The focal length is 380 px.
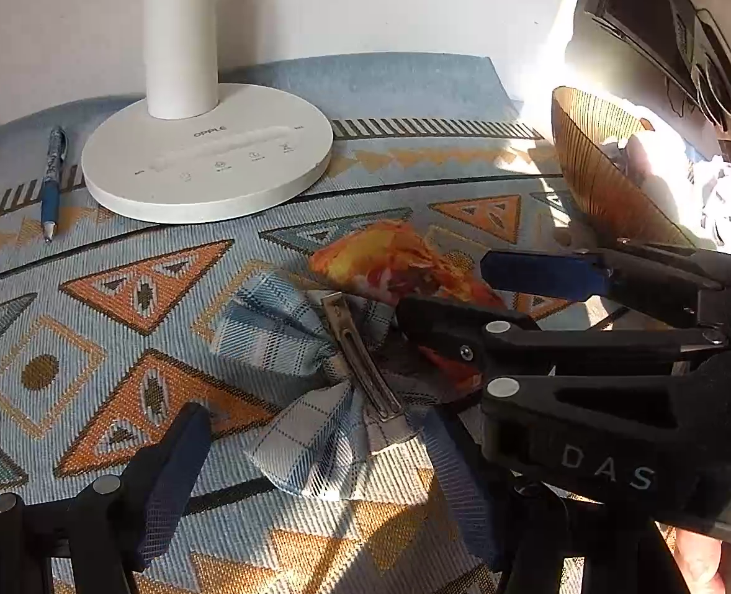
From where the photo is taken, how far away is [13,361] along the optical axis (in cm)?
10.5

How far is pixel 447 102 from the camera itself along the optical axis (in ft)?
1.09

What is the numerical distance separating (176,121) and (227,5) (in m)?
0.12

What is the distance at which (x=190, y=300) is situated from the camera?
145 millimetres

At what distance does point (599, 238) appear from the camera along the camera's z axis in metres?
0.23

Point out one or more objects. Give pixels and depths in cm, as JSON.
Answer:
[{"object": "pouch", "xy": [394, 262], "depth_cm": 15.4}, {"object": "blue plaid bow hair clip", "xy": [319, 392], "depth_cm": 12.0}]

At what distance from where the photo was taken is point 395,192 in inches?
8.68

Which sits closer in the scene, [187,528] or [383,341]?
[187,528]

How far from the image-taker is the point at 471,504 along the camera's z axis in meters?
0.08

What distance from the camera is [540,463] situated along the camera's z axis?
0.218ft

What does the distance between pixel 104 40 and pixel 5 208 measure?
0.15m

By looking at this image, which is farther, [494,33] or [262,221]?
[494,33]

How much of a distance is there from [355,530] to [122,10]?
0.34 metres

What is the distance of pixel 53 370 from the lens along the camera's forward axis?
0.359 ft

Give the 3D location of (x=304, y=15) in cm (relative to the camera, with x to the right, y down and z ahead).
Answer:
(-4.2, -23.9, 25.5)

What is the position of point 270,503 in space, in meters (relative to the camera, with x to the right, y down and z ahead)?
(-0.029, 0.065, 0.105)

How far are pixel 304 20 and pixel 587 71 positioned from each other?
44.8 cm

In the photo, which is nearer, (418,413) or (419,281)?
(418,413)
